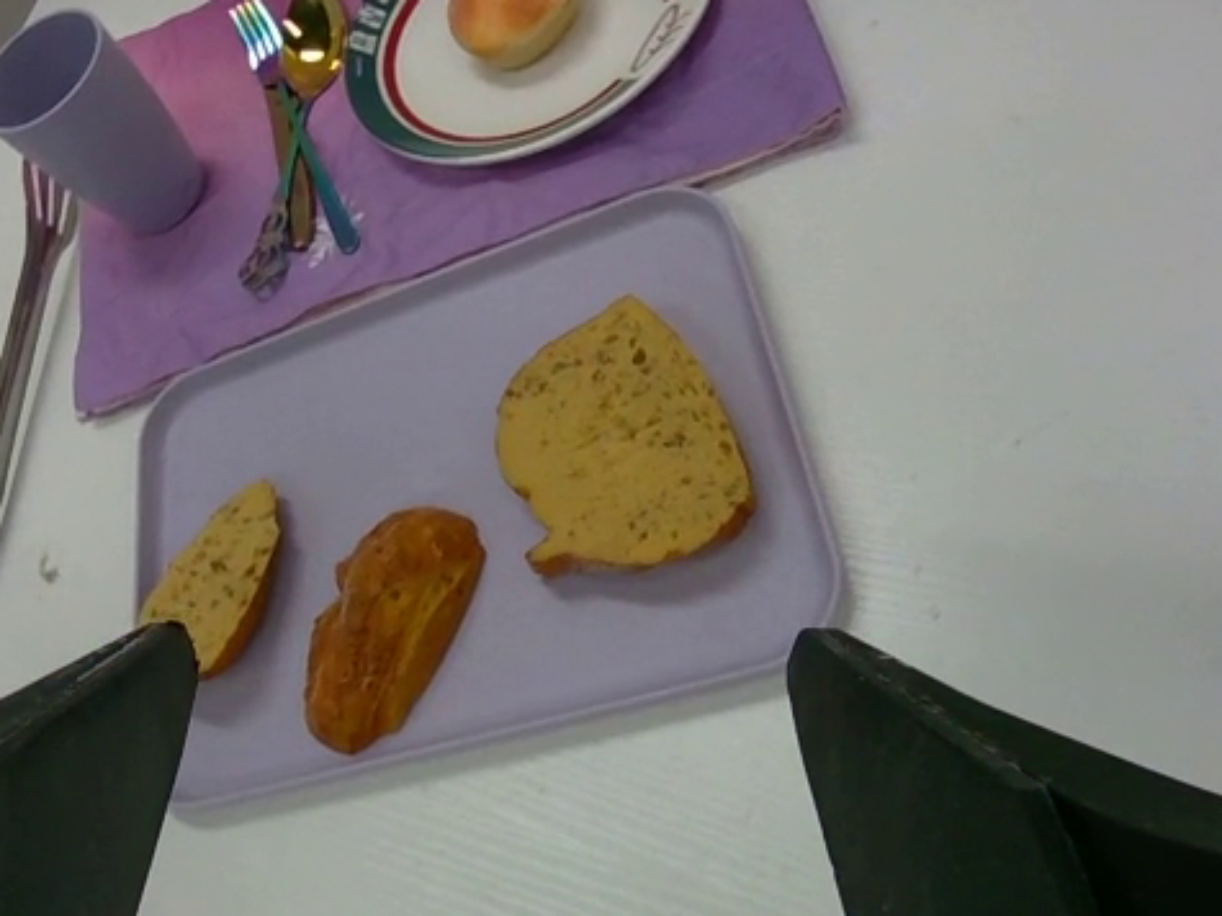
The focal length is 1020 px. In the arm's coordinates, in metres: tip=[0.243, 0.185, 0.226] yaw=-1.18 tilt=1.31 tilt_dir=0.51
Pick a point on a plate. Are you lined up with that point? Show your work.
Plate: at (433, 104)
Spot straight below the gripper: (762, 826)
Gap right in the picture: about -0.124 m
Gap up in the picture: about 0.358 m
Picture right, in the arm's axes = (cos(yaw), sin(yaw)) = (cos(-1.18), sin(-1.18)) = (0.381, -0.925)
Picture up, in the arm's axes = (-sin(yaw), cos(yaw)) = (0.925, 0.381)
Move = gap right * picture right + gap up * picture up = -0.124 * (0.381, -0.925) + 0.358 * (0.925, 0.381) = (0.284, 0.251) m
Target = tip + move = (0.243, 0.185) + (0.284, 0.251) = (0.527, 0.436) m
Distance to move = sqrt(0.284^2 + 0.251^2) = 0.379 m
Lined up (within 0.02 m)? 0.379 >= 0.02, so no
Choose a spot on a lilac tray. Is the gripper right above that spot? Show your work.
Lilac tray: at (366, 407)
Spot straight below the gripper: (762, 826)
Gap right in the picture: about -0.159 m
Gap up in the picture: about 0.193 m
Picture right, in the arm's axes = (cos(yaw), sin(yaw)) = (cos(-1.18), sin(-1.18)) = (0.381, -0.925)
Picture up, in the arm's axes = (-sin(yaw), cos(yaw)) = (0.925, 0.381)
Move = gap right * picture right + gap up * picture up = -0.159 * (0.381, -0.925) + 0.193 * (0.925, 0.381) = (0.118, 0.221) m
Target = tip + move = (0.243, 0.185) + (0.118, 0.221) = (0.361, 0.406) m
Distance to move = sqrt(0.118^2 + 0.221^2) = 0.251 m
Lined up (within 0.02 m)? 0.251 >= 0.02, so no
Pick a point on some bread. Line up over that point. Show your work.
Bread: at (623, 456)
Spot straight below the gripper: (762, 826)
Gap right in the picture: about -0.034 m
Gap up in the picture: about 0.133 m
Picture right, in the arm's axes = (cos(yaw), sin(yaw)) = (cos(-1.18), sin(-1.18)) = (0.381, -0.925)
Picture up, in the arm's axes = (-sin(yaw), cos(yaw)) = (0.925, 0.381)
Move = gap right * picture right + gap up * picture up = -0.034 * (0.381, -0.925) + 0.133 * (0.925, 0.381) = (0.110, 0.082) m
Target = tip + move = (0.243, 0.185) + (0.110, 0.082) = (0.353, 0.267) m
Distance to move = sqrt(0.110^2 + 0.082^2) = 0.137 m
Lined up to begin with (within 0.02 m)? 0.137 >= 0.02, so no
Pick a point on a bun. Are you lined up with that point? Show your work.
Bun: at (513, 6)
Spot straight below the gripper: (762, 826)
Gap right in the picture: about -0.068 m
Gap up in the picture: about 0.372 m
Picture right, in the arm's axes = (cos(yaw), sin(yaw)) = (cos(-1.18), sin(-1.18)) = (0.381, -0.925)
Picture up, in the arm's axes = (-sin(yaw), cos(yaw)) = (0.925, 0.381)
Move = gap right * picture right + gap up * picture up = -0.068 * (0.381, -0.925) + 0.372 * (0.925, 0.381) = (0.318, 0.205) m
Target = tip + move = (0.243, 0.185) + (0.318, 0.205) = (0.561, 0.390) m
Distance to move = sqrt(0.318^2 + 0.205^2) = 0.378 m
Lined up (within 0.02 m)? 0.378 >= 0.02, so no
